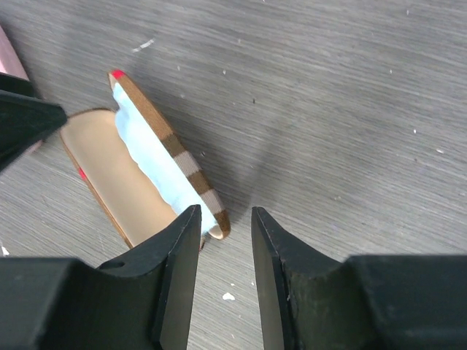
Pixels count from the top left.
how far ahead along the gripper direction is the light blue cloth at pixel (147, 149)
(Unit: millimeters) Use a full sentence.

Ignoring sideways offset, the light blue cloth at pixel (147, 149) is ahead of the fingertips along the approach axis by 93 millimeters.

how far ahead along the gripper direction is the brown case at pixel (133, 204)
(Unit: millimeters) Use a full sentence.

Ignoring sideways offset, the brown case at pixel (133, 204) is ahead of the fingertips along the approach axis by 54 millimeters.

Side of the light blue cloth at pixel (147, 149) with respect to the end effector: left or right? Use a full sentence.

Compared with the jaws, the light blue cloth at pixel (147, 149) is off to the left.

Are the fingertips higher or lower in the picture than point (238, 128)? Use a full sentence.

In the picture, the fingertips appear lower than point (238, 128).

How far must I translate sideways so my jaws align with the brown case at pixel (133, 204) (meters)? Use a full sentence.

To be in line with the brown case at pixel (133, 204), the fingertips should slide 0.077 meters to the left.

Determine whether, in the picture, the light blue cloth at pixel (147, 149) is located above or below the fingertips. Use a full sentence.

The light blue cloth at pixel (147, 149) appears above the fingertips in the picture.

